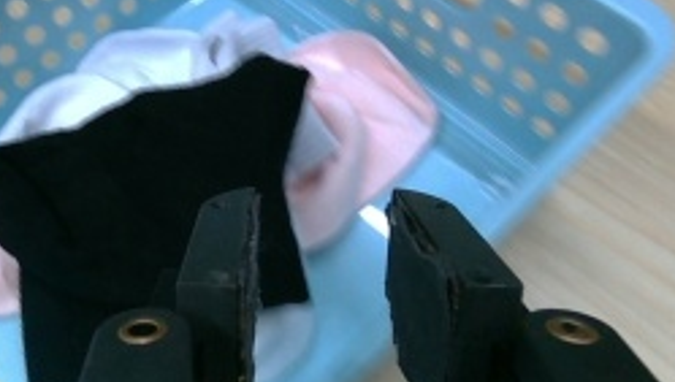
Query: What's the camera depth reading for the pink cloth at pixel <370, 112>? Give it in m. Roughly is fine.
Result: 0.25 metres or so.
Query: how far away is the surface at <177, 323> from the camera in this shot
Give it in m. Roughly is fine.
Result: 0.07 metres.
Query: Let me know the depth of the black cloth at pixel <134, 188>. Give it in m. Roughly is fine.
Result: 0.21 metres from the camera.
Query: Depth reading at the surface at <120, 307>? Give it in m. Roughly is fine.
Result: About 0.19 metres from the camera.
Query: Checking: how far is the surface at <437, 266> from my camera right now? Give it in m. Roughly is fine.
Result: The camera is 0.08 metres from the surface at <437, 266>.
